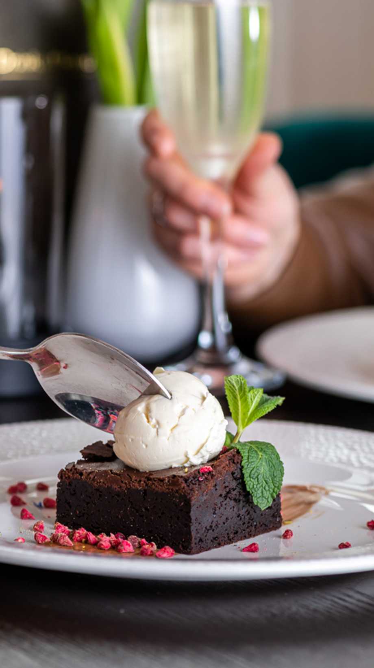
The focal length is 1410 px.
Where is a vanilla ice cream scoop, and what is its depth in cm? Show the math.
Location: (171, 425)
Edge pixels: (115, 451), (219, 404)
Size in pixels = sqrt((219 - 115)^2 + (451 - 404)^2) = 114 px
Actual size ≈ 4.7 cm
Distance from the camera = focal length * actual size / size in pixels = 1410 * 4.7 / 114 = 58.1 cm
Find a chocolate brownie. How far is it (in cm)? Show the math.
Location: (163, 501)
Edge pixels: (59, 490), (281, 518)
Size in pixels = sqrt((281 - 59)^2 + (518 - 490)^2) = 224 px
Actual size ≈ 9.1 cm
Distance from the camera = focal length * actual size / size in pixels = 1410 * 9.1 / 224 = 57.3 cm
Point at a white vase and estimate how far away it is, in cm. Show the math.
Location: (122, 250)
Edge pixels: (98, 107), (144, 360)
Size in pixels = sqrt((144 - 98)^2 + (360 - 107)^2) = 257 px
Actual size ≈ 15.7 cm
Distance from the camera = focal length * actual size / size in pixels = 1410 * 15.7 / 257 = 86.1 cm
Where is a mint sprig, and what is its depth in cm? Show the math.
Location: (254, 451)
Edge pixels: (239, 375), (268, 506)
Size in pixels = sqrt((268 - 239)^2 + (506 - 375)^2) = 134 px
Actual size ≈ 5.6 cm
Distance from the camera = focal length * actual size / size in pixels = 1410 * 5.6 / 134 = 58.9 cm
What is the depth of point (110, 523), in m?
0.582
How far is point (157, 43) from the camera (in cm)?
81.2
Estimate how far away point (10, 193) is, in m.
0.826
